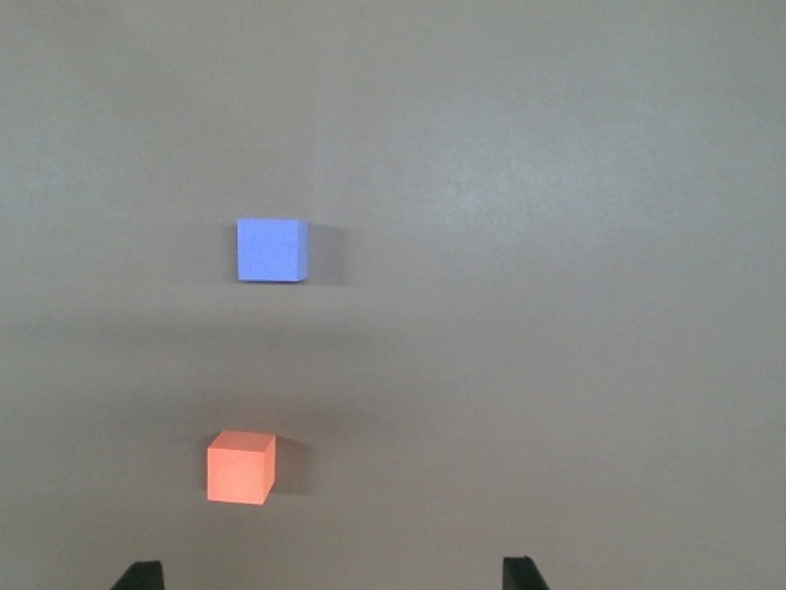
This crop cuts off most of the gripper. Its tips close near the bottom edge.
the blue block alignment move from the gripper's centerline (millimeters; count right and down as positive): [-83, -124]
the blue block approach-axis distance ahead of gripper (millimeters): 411
